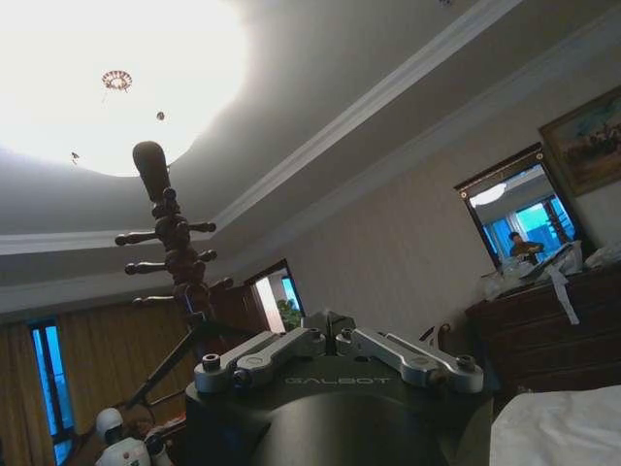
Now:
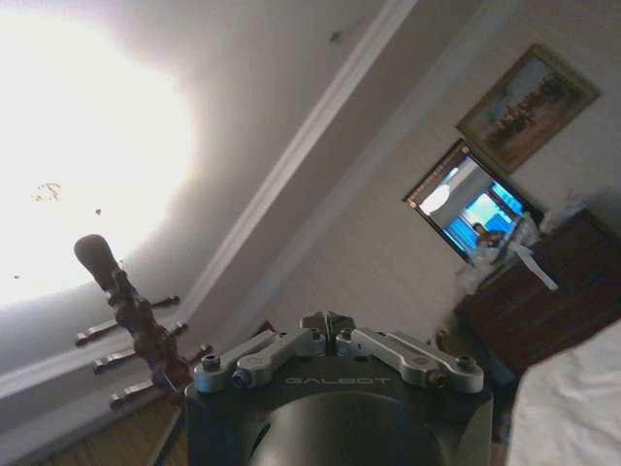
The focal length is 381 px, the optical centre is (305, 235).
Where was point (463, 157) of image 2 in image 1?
[534, 163]
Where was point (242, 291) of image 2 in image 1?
[270, 225]
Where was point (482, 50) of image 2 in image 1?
[603, 53]
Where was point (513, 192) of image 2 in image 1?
[572, 215]
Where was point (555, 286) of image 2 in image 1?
[576, 321]
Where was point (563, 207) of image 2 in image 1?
[618, 249]
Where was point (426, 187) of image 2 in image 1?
[483, 182]
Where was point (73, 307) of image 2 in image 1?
[115, 194]
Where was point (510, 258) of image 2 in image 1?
[542, 280]
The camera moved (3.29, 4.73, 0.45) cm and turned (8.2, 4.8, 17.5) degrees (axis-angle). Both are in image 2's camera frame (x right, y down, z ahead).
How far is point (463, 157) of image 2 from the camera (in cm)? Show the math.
Match in image 1: (534, 163)
Lens distortion: small
Without the rotation = (534, 163) rotated by (-8.2, -4.8, -17.5) degrees = (466, 163)
Parallax in y = 163 - 157 = 6 px, too small to triangulate
Depth ~ 329.1 cm
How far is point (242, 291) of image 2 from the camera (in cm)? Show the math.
Match in image 1: (270, 225)
Lens distortion: small
Without the rotation = (270, 225) rotated by (-8.2, -4.8, -17.5) degrees = (244, 295)
Parallax in y = 295 - 291 = 4 px, too small to triangulate
Depth ~ 466.9 cm
